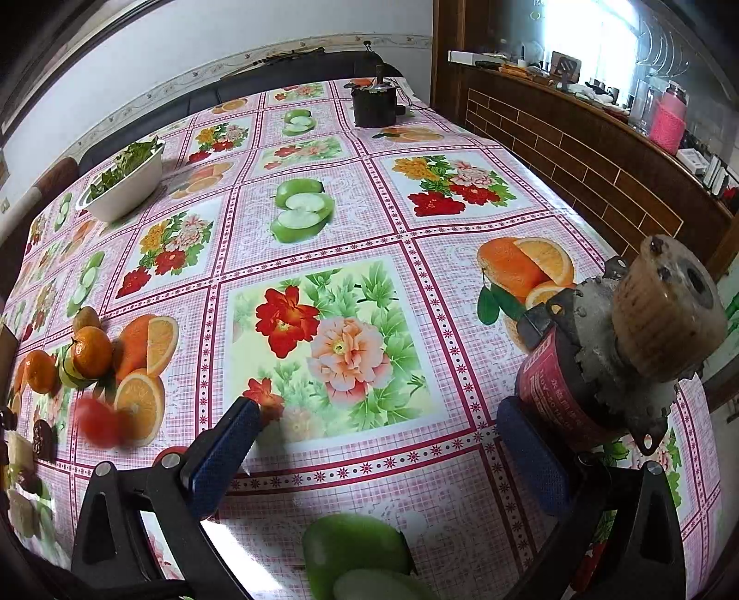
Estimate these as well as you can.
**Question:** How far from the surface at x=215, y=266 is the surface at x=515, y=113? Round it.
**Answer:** 39in

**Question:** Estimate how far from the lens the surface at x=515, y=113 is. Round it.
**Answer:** 27in

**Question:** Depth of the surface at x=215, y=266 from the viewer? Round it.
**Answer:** 7in

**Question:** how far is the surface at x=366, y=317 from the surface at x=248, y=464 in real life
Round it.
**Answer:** 4in

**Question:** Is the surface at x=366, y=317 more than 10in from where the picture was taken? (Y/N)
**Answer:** N

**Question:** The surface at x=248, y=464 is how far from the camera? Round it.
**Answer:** 4in

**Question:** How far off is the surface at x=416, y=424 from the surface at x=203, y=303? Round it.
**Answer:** 6in

